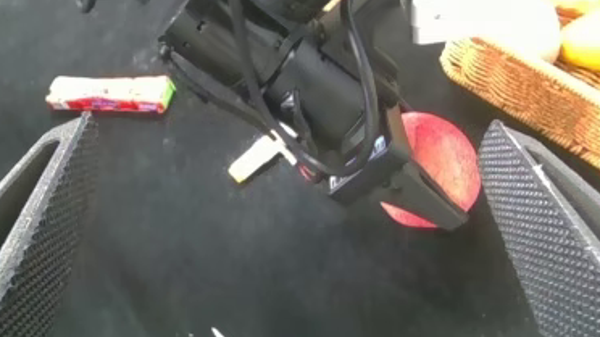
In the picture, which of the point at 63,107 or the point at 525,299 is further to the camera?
the point at 63,107

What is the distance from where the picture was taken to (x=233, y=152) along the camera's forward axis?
44.5 cm

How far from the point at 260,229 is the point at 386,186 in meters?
0.141

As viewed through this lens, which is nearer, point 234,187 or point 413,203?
point 413,203

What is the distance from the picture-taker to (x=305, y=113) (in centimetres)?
29.3

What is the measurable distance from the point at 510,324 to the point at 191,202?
24.9cm

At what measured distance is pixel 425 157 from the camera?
334mm

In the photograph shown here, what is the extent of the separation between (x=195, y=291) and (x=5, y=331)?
32.1cm

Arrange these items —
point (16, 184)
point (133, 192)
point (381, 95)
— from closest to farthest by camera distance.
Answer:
1. point (16, 184)
2. point (381, 95)
3. point (133, 192)

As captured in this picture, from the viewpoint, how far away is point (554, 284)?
4.26 inches

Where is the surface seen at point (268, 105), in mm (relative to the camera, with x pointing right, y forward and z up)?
(-18, 295, 36)

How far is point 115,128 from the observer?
0.480 metres

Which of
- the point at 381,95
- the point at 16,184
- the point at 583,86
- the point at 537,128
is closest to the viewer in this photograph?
the point at 16,184

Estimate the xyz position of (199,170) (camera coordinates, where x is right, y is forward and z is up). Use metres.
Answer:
(-0.087, 0.442, -0.001)

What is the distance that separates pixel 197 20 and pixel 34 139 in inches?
12.19

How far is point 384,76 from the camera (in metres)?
0.295

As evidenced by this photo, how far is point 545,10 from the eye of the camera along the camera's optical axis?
39.9 cm

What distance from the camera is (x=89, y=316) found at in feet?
1.301

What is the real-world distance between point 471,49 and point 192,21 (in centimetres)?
22.6

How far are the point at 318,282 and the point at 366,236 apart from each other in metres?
0.049

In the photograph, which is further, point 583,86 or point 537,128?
point 537,128

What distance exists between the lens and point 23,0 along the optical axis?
0.591 meters

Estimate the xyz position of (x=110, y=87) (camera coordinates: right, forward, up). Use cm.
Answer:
(-18.0, 48.0, 7.6)
